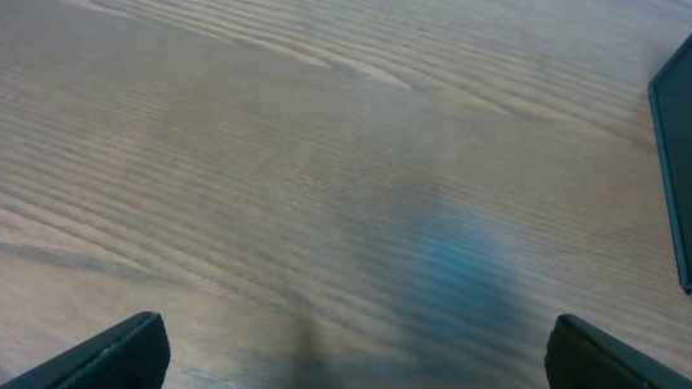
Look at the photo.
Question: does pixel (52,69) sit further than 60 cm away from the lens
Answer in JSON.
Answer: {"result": false}

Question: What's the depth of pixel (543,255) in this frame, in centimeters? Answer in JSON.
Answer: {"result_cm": 22.6}

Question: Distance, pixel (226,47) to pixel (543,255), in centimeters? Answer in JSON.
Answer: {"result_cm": 25.6}

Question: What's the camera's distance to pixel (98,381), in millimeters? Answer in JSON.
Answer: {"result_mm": 74}

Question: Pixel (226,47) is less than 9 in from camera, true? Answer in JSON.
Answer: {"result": false}

